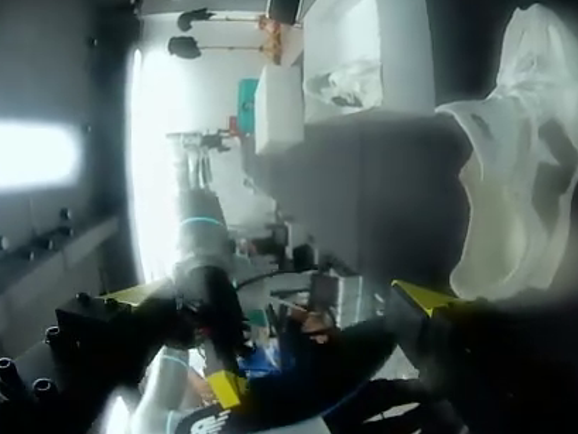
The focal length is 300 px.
**Camera distance of the point at (472, 129)? In meters, please.**
about 0.15 metres

**Which is closest to the camera between the point at (382, 16) and the point at (127, 224)?**
the point at (382, 16)

**How far is the point at (351, 139) from the point at (382, 16)? In meters, please.**
about 0.38 metres

**How far is the point at (472, 129) away from the point at (129, 65)? In meters, please.**
about 5.11 metres

**In this picture, how far from the camera is the point at (55, 14)? In meters, please.**
about 2.12 metres

**Now determine: the point at (171, 61) or the point at (351, 139), which is farther from the camera?**
the point at (171, 61)

**What's the z-distance of the point at (129, 65) from the camera? In meters, please.**
about 3.84 metres

